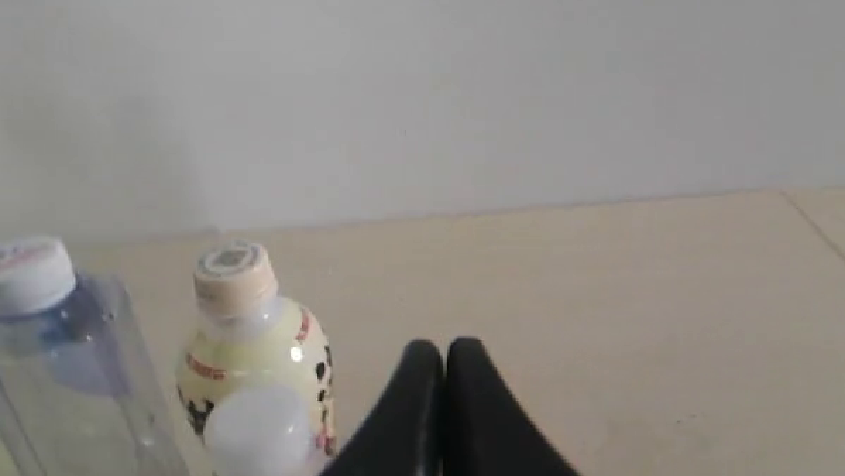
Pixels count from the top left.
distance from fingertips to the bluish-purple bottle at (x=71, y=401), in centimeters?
22.0 cm.
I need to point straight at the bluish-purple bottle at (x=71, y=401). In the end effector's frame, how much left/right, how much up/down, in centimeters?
14.7 cm to the left, 9.8 cm down.
